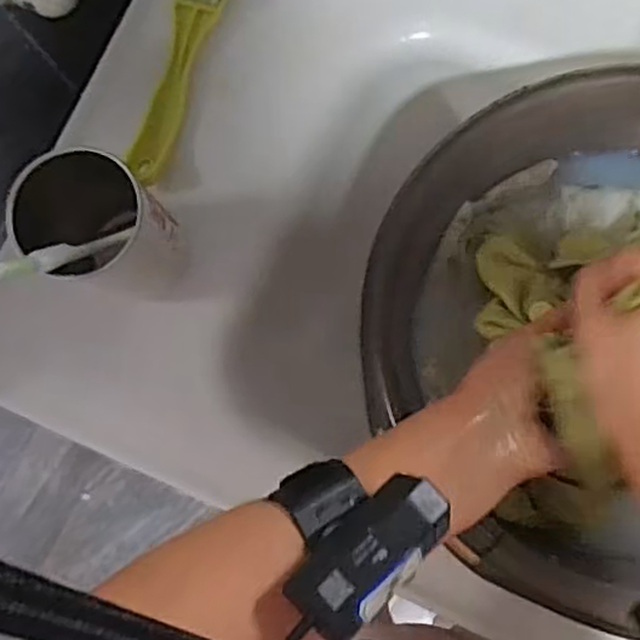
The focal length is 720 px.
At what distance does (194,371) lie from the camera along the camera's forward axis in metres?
0.512

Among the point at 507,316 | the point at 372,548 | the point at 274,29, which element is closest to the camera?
the point at 372,548

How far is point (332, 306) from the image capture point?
57.5 cm

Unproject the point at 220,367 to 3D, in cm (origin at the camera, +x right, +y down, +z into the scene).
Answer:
(-7.1, 3.4, 52.2)

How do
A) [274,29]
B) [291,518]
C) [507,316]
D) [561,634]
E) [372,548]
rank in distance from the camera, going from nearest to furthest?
[372,548] < [291,518] < [507,316] < [561,634] < [274,29]

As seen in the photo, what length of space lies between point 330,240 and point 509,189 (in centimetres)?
14.6

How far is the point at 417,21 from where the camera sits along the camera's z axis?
558 millimetres

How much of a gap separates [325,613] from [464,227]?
13.69 inches

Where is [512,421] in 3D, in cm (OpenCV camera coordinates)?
(9.9, 5.2, 36.9)

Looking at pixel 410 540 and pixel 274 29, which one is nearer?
pixel 410 540

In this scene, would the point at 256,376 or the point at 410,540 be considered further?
the point at 256,376

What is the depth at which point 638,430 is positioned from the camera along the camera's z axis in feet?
1.144

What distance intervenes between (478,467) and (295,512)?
9.5 centimetres

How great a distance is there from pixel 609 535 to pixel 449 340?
0.186m

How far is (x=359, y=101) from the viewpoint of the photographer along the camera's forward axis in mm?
568

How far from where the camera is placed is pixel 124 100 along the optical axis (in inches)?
21.30

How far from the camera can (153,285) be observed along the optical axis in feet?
1.607

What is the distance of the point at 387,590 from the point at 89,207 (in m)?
0.393

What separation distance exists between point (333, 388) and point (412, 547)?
0.289 metres

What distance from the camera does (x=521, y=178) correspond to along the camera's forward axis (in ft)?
1.819

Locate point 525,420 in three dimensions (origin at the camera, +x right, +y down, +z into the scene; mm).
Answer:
(107, 52, 373)

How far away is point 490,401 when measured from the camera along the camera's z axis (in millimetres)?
368
